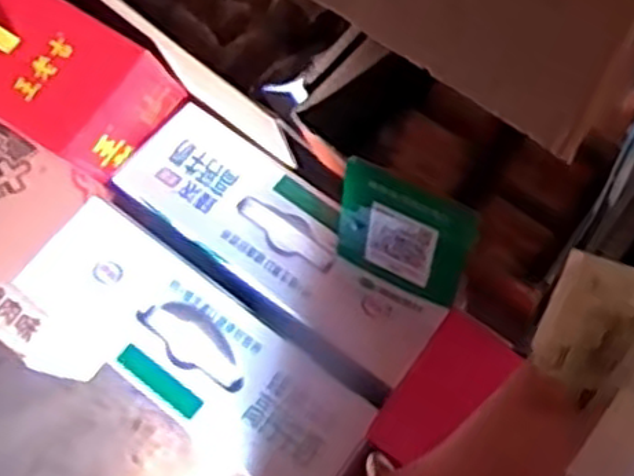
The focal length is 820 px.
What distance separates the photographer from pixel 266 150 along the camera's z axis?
2.806 ft

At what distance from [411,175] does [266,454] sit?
0.29 metres

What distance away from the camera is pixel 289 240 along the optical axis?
2.684ft

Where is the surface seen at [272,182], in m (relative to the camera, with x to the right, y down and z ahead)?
(-0.039, -0.058, 0.843)

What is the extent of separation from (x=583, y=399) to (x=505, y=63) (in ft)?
0.59

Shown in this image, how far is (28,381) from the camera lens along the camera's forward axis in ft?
5.83

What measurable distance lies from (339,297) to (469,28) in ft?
1.30

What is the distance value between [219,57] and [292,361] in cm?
34.4

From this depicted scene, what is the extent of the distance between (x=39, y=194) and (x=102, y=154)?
0.26 meters

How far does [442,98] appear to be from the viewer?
2.633ft

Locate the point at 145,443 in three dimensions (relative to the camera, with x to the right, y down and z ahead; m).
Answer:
(-0.297, 0.369, 1.660)

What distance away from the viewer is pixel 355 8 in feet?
1.53

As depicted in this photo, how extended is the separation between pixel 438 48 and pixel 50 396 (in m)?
1.49

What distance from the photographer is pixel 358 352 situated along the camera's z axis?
752 millimetres

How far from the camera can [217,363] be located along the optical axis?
2.601ft

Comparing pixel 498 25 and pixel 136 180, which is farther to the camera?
pixel 136 180

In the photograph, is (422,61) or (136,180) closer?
(422,61)

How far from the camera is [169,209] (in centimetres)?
85.4

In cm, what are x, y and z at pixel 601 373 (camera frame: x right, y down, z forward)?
(12.2, 5.8, 34.2)

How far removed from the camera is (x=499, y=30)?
1.364 ft
